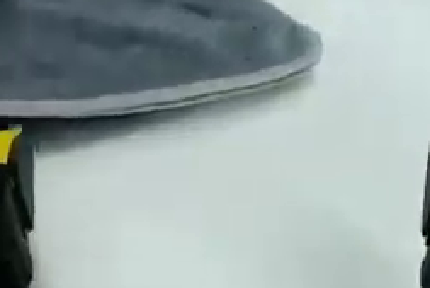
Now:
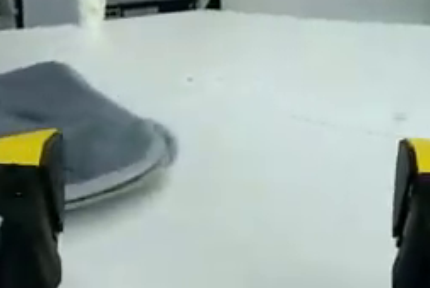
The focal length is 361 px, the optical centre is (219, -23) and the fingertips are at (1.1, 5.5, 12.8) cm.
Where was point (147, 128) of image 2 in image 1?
[303, 29]
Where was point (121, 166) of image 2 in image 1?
[286, 60]
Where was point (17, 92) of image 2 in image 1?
out of view
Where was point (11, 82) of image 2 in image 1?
out of view
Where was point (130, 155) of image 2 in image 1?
[292, 52]
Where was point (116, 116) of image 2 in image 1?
[273, 16]
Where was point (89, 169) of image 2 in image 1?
[262, 60]
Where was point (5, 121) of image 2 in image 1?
[176, 14]
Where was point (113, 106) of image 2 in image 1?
[269, 6]
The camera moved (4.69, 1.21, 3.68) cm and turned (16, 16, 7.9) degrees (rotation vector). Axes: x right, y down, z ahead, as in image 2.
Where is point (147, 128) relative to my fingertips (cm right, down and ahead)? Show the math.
Match in image 1: (303, 29)
Lens distortion: too large to triangulate
Depth ≈ 21.3 cm
Right of the camera ≈ -4.6 cm
Down from the camera ≈ 9.6 cm
Offset = (right, down, depth) − fingertips = (-4.6, 9.6, 21.3) − (1.1, 5.5, 12.8) = (-5.7, 4.1, 8.5) cm
Is that point where the fingertips would close? no
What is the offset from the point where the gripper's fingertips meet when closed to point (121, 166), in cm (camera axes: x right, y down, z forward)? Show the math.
Match in image 1: (286, 60)
Lens distortion: too large to triangulate
Depth ≈ 16.7 cm
Right of the camera ≈ -5.1 cm
Down from the camera ≈ 9.9 cm
Offset = (right, down, depth) − fingertips = (-5.1, 9.9, 16.7) − (1.1, 5.5, 12.8) = (-6.2, 4.4, 3.9) cm
Is that point where the fingertips would close? no
